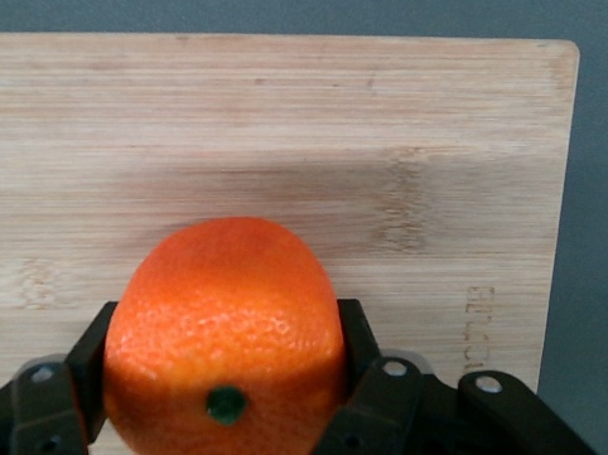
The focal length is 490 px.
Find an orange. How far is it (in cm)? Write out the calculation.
Position in the image: (226, 351)
Edge pixels: (107, 335), (341, 335)
Apparent size = 341 - 107 = 234 px
Physical size ≈ 6.0 cm
Distance from the camera = focal length · physical size / apparent size = 490 · 6.0 / 234 = 12.6 cm
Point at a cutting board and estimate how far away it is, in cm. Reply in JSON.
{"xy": [29, 161], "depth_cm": 15.9}
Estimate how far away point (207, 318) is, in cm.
11.7
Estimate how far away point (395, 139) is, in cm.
16.2
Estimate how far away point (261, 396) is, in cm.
11.6
